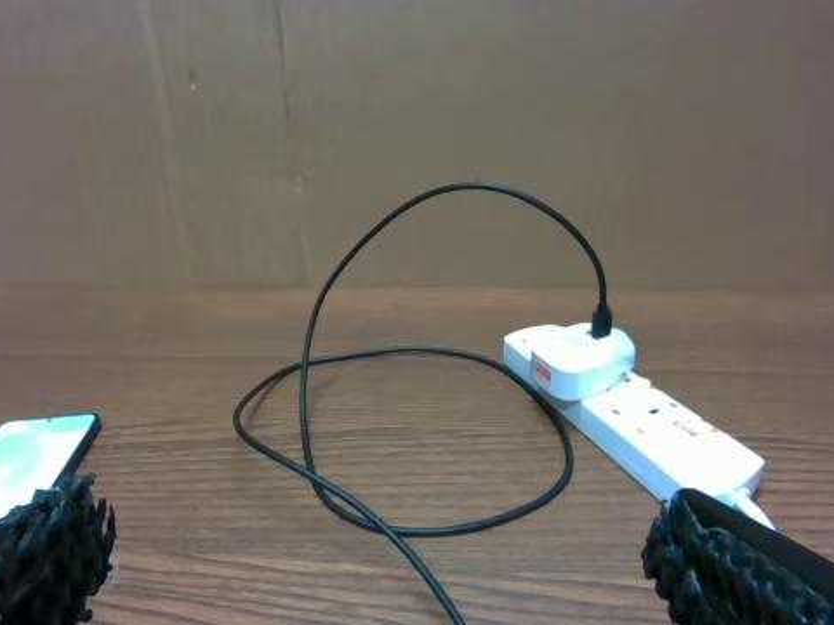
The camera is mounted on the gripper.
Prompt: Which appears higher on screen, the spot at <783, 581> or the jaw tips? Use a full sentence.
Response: The jaw tips are higher in the frame.

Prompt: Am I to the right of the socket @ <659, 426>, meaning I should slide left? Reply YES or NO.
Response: NO.

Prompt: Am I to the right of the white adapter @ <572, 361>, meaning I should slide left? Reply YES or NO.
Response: NO.

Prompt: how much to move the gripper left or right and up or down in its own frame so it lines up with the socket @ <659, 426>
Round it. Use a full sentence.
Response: It's 0.17 m to the right and 0.14 m down in the gripper's frame.

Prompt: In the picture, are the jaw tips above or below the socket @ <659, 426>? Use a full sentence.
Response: In the picture, the jaw tips are below the socket @ <659, 426>.

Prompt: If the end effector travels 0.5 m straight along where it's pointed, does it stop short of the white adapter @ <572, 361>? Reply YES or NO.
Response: NO.

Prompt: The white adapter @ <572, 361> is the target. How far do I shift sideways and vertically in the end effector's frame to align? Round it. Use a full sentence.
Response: It's 0.12 m to the right and 0.12 m down in the gripper's frame.

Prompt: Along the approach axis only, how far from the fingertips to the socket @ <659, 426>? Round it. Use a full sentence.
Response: The approach depth from the fingertips to the socket @ <659, 426> is about 0.22 m.

